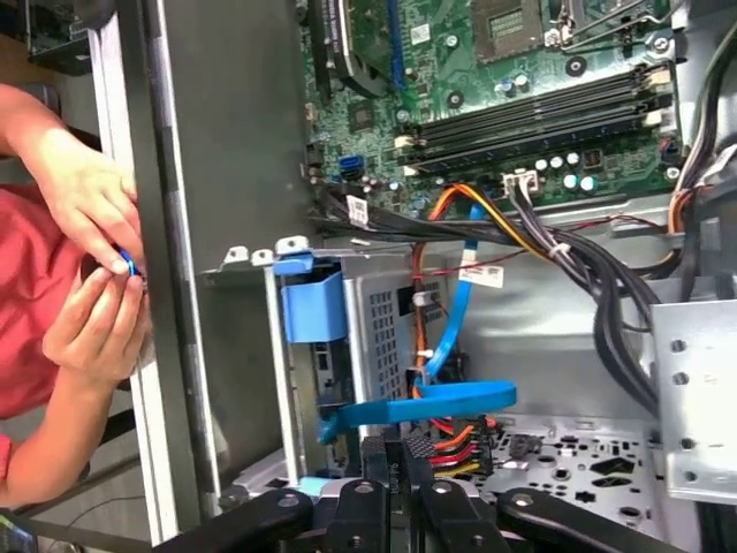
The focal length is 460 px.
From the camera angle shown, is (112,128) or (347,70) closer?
(347,70)

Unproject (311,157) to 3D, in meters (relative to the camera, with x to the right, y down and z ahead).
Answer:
(-0.042, -0.097, 0.357)

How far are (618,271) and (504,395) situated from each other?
88mm

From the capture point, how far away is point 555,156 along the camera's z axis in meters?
0.276

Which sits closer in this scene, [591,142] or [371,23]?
[591,142]

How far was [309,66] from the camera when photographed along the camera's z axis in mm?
363

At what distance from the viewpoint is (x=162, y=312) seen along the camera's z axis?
0.226m

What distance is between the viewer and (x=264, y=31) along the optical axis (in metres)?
0.322

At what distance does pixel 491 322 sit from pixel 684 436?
18.9 centimetres

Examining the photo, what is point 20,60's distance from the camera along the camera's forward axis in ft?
5.554

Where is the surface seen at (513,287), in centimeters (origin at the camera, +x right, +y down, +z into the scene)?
(10.3, 0.4, 31.8)

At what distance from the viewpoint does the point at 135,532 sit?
1569 millimetres

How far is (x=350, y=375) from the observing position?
0.701 feet

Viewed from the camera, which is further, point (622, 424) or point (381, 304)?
point (622, 424)

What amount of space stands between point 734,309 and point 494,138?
0.190m

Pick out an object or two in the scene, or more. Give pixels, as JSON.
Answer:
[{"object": "blue flat cable", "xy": [422, 406]}]

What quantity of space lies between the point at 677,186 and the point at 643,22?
95mm

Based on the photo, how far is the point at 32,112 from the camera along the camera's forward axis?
505 mm
